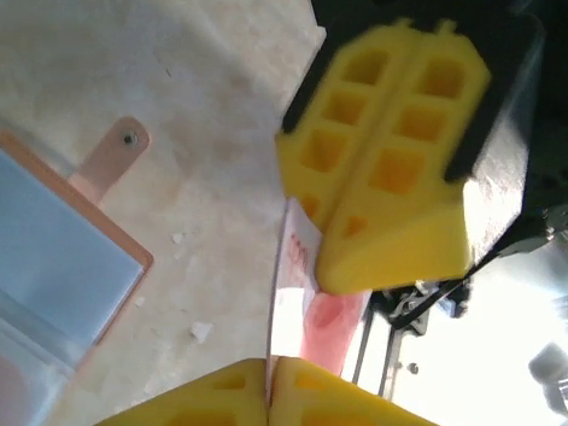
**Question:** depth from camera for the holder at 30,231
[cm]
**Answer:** Somewhere near 21.9 cm.

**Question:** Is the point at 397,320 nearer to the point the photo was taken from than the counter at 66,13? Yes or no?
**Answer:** No

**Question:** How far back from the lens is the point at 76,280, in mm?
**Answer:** It's roughly 227 mm from the lens.

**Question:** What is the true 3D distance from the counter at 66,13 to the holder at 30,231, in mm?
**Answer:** Approximately 147 mm.

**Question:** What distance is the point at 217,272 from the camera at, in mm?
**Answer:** Roughly 298 mm from the viewpoint.

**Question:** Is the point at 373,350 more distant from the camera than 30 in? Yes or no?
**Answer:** No

